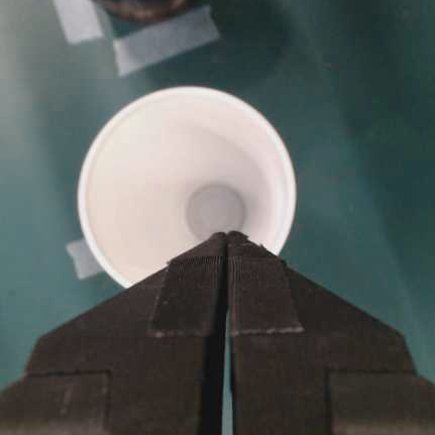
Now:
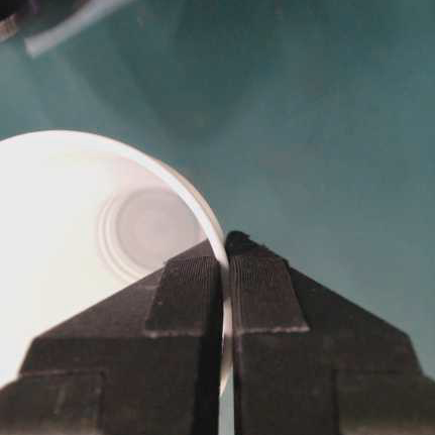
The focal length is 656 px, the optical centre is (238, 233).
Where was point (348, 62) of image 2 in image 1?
[386, 98]
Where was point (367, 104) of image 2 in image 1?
[400, 135]
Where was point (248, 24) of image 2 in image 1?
[303, 58]
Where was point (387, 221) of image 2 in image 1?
[409, 241]
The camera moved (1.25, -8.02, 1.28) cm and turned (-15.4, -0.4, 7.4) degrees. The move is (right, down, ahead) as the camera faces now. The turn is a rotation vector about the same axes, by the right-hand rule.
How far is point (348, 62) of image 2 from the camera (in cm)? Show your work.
Same point in image 1: (386, 98)
Lens distortion: small
With the camera's turn undone = (386, 98) rotated by (15.4, 0.4, -7.4) degrees = (374, -123)
Parallax in y = -123 - 62 = -185 px
Pixels from centre = -123 - 233 = -356 px
Depth = (focal length * move down - pixels from centre * move ahead) / parallax = (656 * (-8.02) - (-356) * 1.28) / (-185) = (-5261.12 - (-455.68)) / (-185) = -4805.44 / (-185) = 26.0 cm
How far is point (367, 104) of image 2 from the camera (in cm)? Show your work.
Same point in image 1: (400, 135)
Lens distortion: small
With the camera's turn undone = (400, 135) rotated by (15.4, 0.4, -7.4) degrees = (392, -81)
Parallax in y = -81 - 104 = -185 px
Pixels from centre = -81 - 233 = -314 px
Depth = (focal length * move down - pixels from centre * move ahead) / parallax = (656 * (-8.02) - (-314) * 1.28) / (-185) = (-5261.12 - (-401.92)) / (-185) = -4859.2 / (-185) = 26.3 cm
